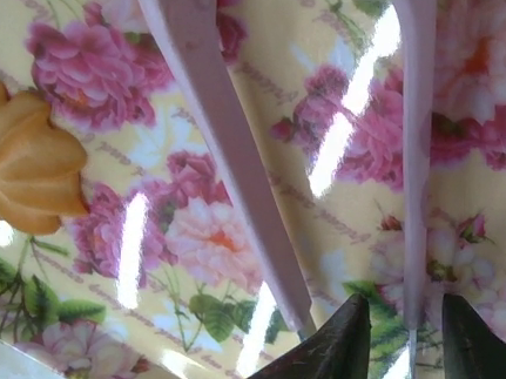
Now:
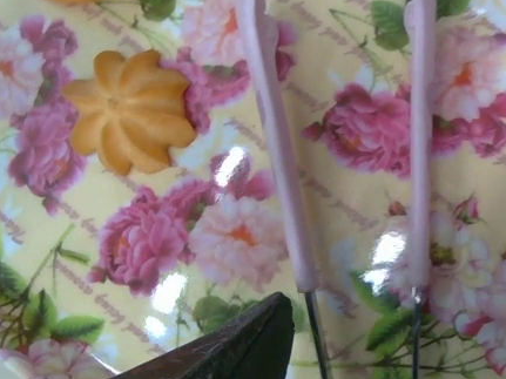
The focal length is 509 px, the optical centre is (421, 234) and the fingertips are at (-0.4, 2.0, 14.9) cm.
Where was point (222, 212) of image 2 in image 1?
[195, 217]
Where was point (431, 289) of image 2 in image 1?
[429, 302]
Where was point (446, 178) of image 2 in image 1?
[450, 193]
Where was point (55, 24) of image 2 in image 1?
out of view
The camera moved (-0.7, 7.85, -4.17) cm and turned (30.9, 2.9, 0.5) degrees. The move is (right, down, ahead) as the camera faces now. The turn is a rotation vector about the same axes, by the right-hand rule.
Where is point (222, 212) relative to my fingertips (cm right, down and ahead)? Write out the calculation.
Match in image 1: (195, 217)
Lens distortion: small
Corrected for the turn = (195, 217) rotated by (-30.9, -2.9, -0.5) degrees = (128, 522)
Disparity in y = 522 - 212 = 310 px
Pixels from centre = 522 - 234 = 288 px
Depth = (focal length * move down - pixels from centre * move ahead) / disparity = (509 * 7.85 - 288 * (-4.17)) / 310 = (3995.65 - (-1200.96)) / 310 = 5196.61 / 310 = 16.8 cm
Right of the camera = (x - centre x) * depth / focal length = (222 - 421) * 16.8 / 509 = -6.6 cm
Down from the camera = (y - centre y) * depth / focal length = (212 - 234) * 16.8 / 509 = -0.7 cm
Offset = (right, down, depth) - fingertips = (-6.6, -0.7, 16.8) - (-0.4, 2.0, 14.9) = (-6.2, -2.7, 1.9) cm
If I closed now, would that point be between the fingertips? no
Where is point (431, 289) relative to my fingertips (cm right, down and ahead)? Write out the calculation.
Match in image 1: (429, 302)
Lens distortion: small
Corrected for the turn = (429, 302) rotated by (-30.9, -2.9, -0.5) degrees = (403, 639)
Disparity in y = 639 - 289 = 350 px
Pixels from centre = 639 - 234 = 405 px
Depth = (focal length * move down - pixels from centre * move ahead) / disparity = (509 * 7.85 - 405 * (-4.17)) / 350 = (3995.65 - (-1688.85)) / 350 = 5684.5 / 350 = 16.2 cm
Right of the camera = (x - centre x) * depth / focal length = (431 - 421) * 16.2 / 509 = 0.3 cm
Down from the camera = (y - centre y) * depth / focal length = (289 - 234) * 16.2 / 509 = 1.8 cm
Offset = (right, down, depth) - fingertips = (0.3, 1.8, 16.2) - (-0.4, 2.0, 14.9) = (0.7, -0.2, 1.3) cm
If I closed now, would that point be between the fingertips? maybe
